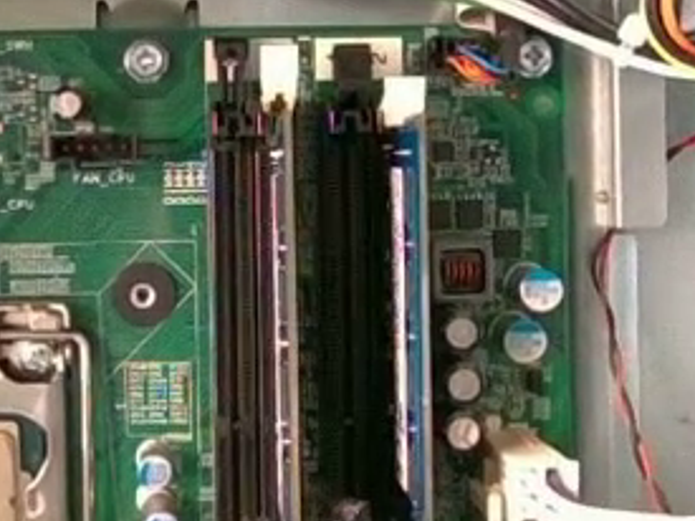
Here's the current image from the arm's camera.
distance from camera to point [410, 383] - 169 mm.
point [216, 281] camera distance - 180 mm.
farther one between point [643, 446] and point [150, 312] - Point [643, 446].
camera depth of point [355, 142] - 175 mm.
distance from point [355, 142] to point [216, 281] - 35 mm.
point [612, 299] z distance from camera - 209 mm.
